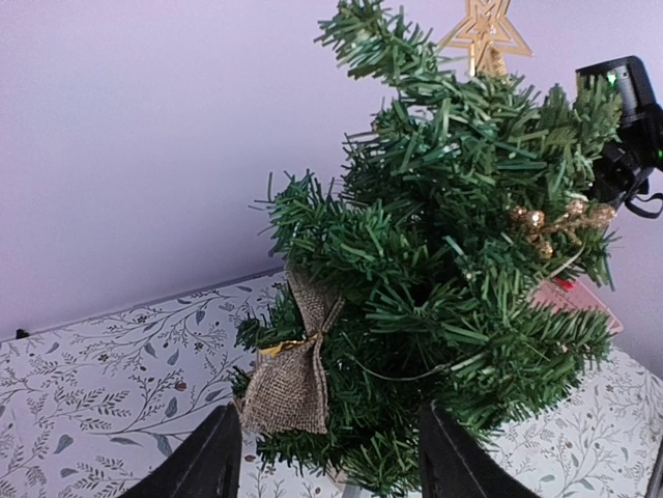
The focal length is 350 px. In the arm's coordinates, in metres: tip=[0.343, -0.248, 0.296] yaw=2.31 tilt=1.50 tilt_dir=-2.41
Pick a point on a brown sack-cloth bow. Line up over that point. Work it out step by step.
Brown sack-cloth bow: pixel (286, 393)
Going straight down, the gripper lands: below the image
Gap right in the image ≈ -0.015 m
Gap up in the image ≈ 0.043 m
Image right, in the arm's axes = (cos(yaw), sin(yaw)) = (cos(2.31), sin(2.31)) = (-0.674, 0.739)
Image up, in the arm's axes = (-sin(yaw), cos(yaw)) = (-0.739, -0.674)
Move = gap right × image right + gap up × image up = -0.015 × (-0.674, 0.739) + 0.043 × (-0.739, -0.674) = (-0.022, -0.040) m
Target = tip + move = (0.343, -0.248) + (-0.022, -0.040) = (0.321, -0.288) m
Length of the move = √((-0.022)² + (-0.040)²) = 0.046 m
Already lined up (within 0.02 m)? 0.046 ≥ 0.02, so no
